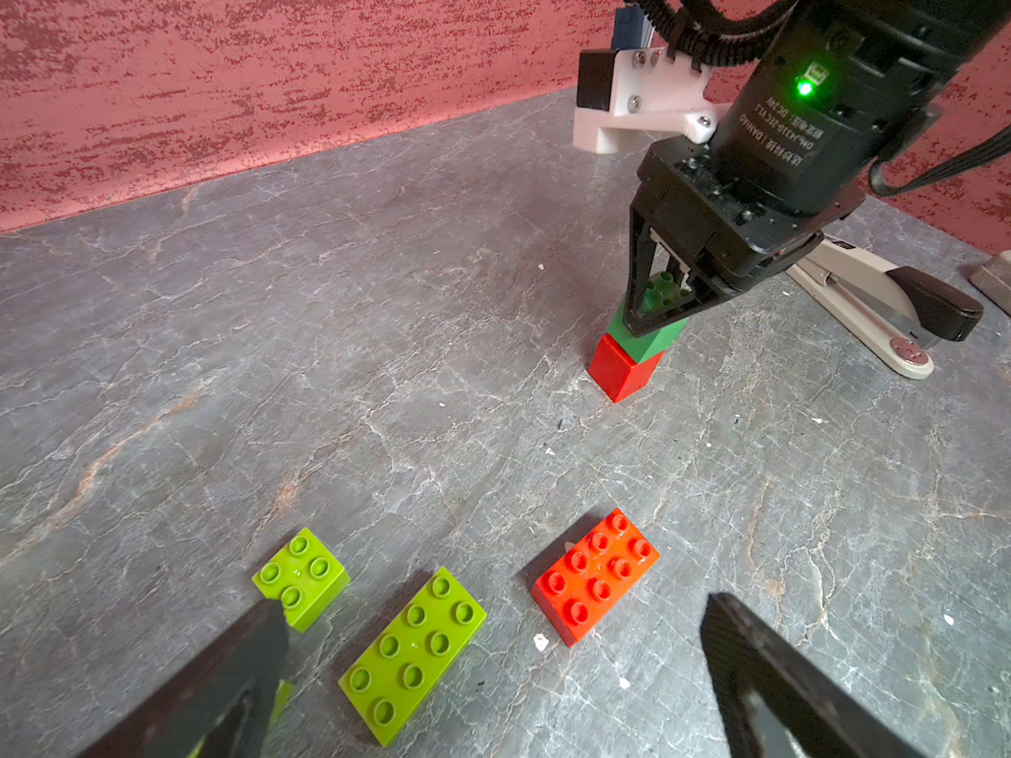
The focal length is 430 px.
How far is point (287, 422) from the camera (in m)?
0.279
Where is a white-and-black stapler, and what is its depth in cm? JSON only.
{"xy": [876, 307], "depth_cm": 38.4}
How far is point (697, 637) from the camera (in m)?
0.226
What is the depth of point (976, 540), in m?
0.272
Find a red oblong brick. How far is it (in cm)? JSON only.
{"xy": [595, 576], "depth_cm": 22.1}
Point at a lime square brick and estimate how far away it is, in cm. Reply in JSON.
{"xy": [298, 576], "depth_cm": 20.8}
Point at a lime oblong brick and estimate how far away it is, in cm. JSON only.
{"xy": [412, 655], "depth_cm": 19.4}
